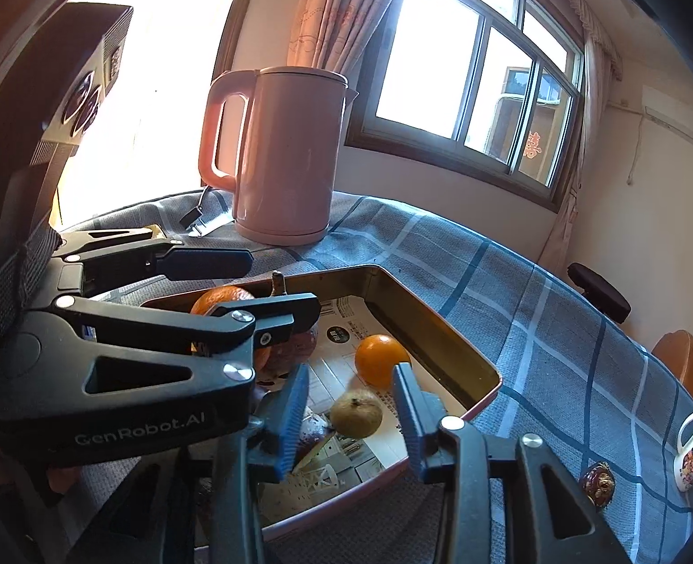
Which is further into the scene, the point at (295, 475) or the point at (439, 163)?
The point at (439, 163).

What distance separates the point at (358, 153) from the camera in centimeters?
104.4 centimeters.

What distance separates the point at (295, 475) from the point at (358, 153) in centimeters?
112.3 centimeters.

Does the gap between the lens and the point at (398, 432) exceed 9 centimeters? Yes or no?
Yes.

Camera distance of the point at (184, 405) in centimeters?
4.7 centimeters.

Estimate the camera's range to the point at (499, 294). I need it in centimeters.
29.4 centimeters.

